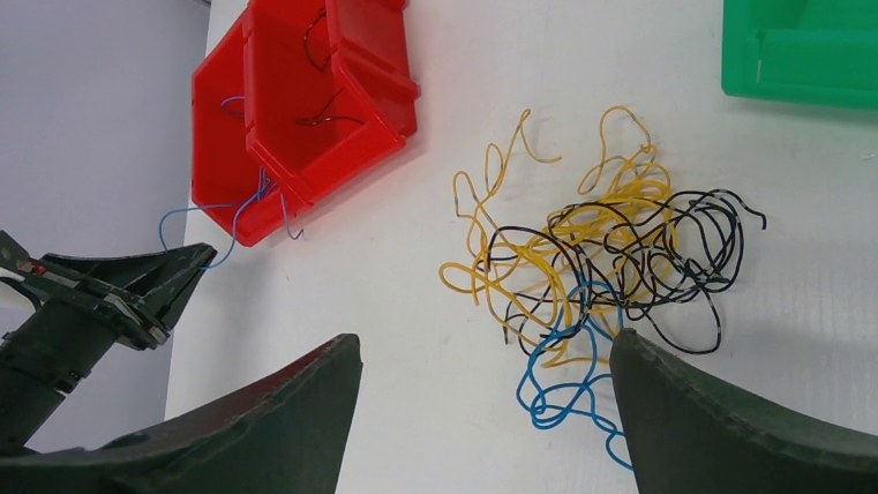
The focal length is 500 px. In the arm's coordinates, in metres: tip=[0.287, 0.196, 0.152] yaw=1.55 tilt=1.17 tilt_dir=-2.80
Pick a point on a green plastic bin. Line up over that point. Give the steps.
Green plastic bin: at (875, 54)
Where the gripper would land: (661, 348)
Gap right in the picture ≈ 0.100 m
Gap up in the picture ≈ 0.101 m
Picture right, in the arm's axes = (cos(yaw), sin(yaw)) = (cos(1.55), sin(1.55)) = (0.021, 1.000)
Picture up, in the arm's axes = (-sin(yaw), cos(yaw)) = (-1.000, 0.021)
Move = gap right × picture right + gap up × picture up = 0.100 × (0.021, 1.000) + 0.101 × (-1.000, 0.021) = (-0.099, 0.102) m
Target = tip + move = (0.287, 0.196) + (-0.099, 0.102) = (0.188, 0.298) m
Distance to move = √((-0.099)² + 0.102²) = 0.142 m
Lined up before moving (within 0.02 m)? 0.142 ≥ 0.02, so no
